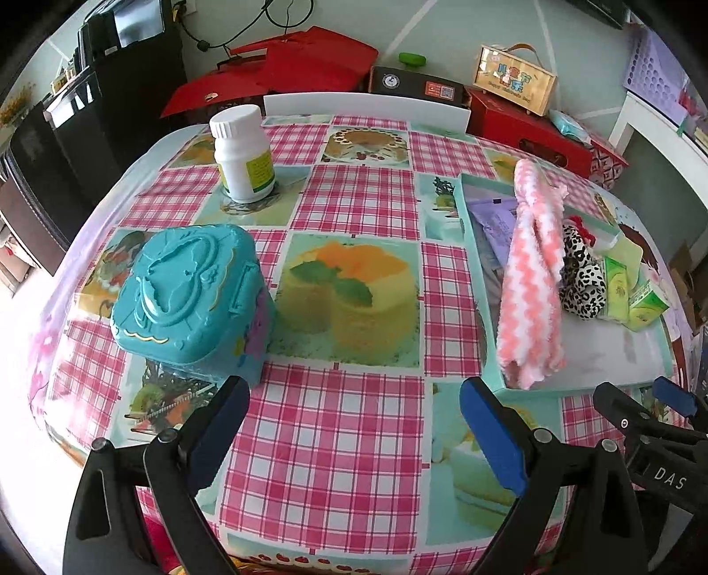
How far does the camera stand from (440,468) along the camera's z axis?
0.459 ft

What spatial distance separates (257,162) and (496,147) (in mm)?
374

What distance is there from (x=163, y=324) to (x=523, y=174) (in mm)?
290

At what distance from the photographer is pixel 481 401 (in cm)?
8.8

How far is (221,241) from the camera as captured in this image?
12.2 cm

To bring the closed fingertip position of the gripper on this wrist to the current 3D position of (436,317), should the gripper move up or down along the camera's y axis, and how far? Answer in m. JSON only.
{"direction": "up", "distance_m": 0.025}

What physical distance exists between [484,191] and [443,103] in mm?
274

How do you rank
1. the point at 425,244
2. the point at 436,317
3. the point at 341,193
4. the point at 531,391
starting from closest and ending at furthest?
the point at 531,391, the point at 436,317, the point at 425,244, the point at 341,193

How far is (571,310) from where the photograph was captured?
0.613ft

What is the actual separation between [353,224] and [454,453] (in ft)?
0.67

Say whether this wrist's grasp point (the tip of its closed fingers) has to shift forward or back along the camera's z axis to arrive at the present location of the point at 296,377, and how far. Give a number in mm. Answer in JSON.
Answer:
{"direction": "forward", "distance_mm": 42}

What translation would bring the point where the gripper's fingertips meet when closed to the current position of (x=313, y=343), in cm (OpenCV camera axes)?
(-2.7, -0.8, 5.4)

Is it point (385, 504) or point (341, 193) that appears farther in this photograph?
point (341, 193)

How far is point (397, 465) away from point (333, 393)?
62 mm

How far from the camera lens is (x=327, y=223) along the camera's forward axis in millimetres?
243

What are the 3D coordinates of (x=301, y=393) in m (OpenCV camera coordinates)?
(-0.033, 0.058, 0.167)

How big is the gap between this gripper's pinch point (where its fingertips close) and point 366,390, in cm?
4.4

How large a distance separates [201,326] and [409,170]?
28.9 centimetres

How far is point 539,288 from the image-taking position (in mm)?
141

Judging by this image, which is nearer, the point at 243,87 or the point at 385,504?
the point at 385,504

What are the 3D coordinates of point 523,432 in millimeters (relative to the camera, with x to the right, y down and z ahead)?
(55, 41, 68)

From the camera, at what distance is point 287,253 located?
222mm

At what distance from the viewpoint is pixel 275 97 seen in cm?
39.4

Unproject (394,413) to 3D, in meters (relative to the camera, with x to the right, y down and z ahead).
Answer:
(0.026, 0.069, 0.160)

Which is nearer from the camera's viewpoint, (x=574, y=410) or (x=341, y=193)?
(x=574, y=410)

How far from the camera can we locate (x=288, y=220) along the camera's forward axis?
0.802 ft

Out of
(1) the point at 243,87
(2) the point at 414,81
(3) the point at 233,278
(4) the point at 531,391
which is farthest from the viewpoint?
(1) the point at 243,87
